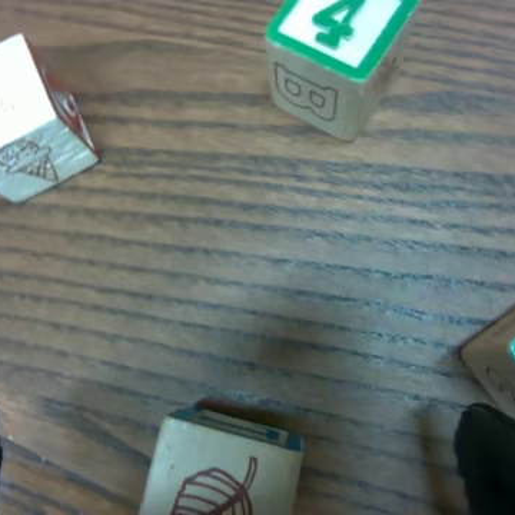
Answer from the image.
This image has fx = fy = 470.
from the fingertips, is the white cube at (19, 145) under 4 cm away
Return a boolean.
False
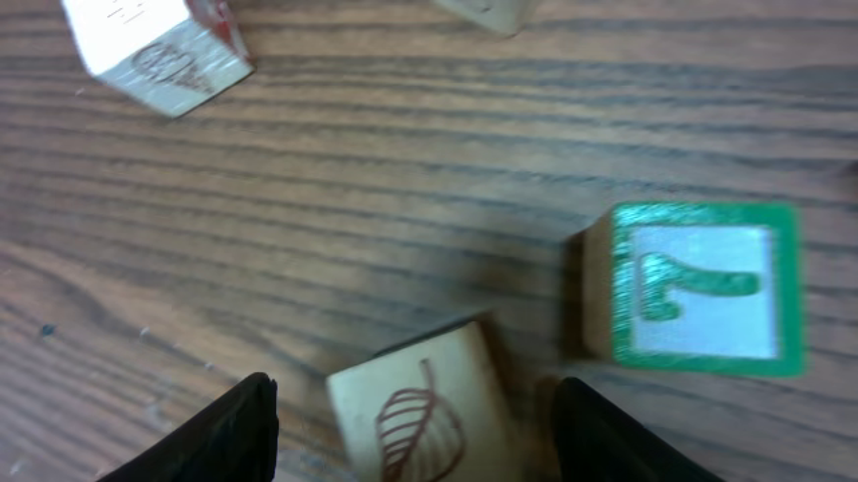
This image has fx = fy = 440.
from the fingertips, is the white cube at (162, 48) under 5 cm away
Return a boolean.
False
